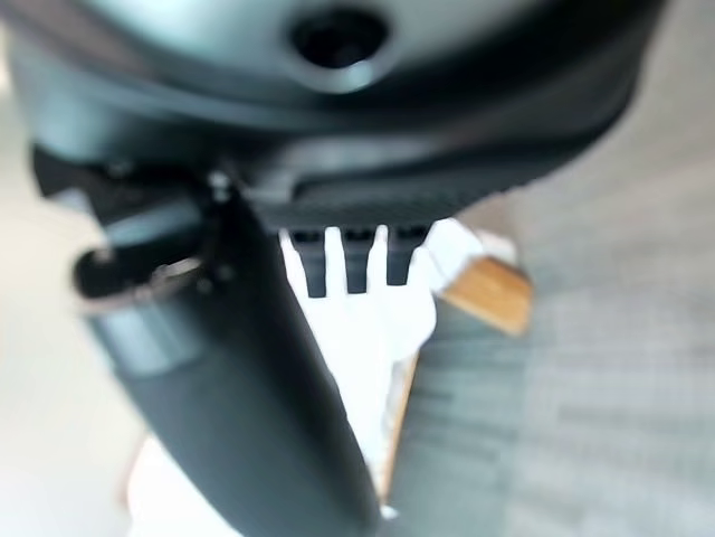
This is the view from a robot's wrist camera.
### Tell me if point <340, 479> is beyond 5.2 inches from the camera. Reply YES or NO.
NO

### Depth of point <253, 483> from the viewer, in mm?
Approximately 68 millimetres.

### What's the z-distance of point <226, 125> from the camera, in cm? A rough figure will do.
Roughly 5 centimetres.

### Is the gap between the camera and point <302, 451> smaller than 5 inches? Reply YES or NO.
YES

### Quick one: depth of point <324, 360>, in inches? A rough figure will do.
3 inches.

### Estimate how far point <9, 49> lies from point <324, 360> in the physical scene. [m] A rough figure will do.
The distance is about 0.07 metres.

